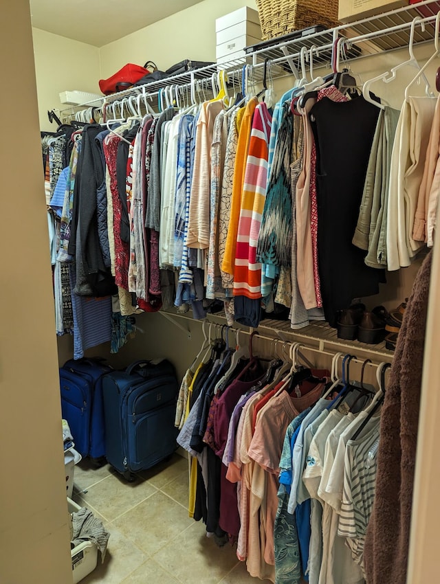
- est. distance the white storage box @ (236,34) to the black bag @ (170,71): 36 centimeters
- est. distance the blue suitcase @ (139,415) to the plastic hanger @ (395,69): 181 centimeters
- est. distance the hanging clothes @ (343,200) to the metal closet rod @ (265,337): 74 centimeters
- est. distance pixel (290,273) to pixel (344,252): 18 centimeters
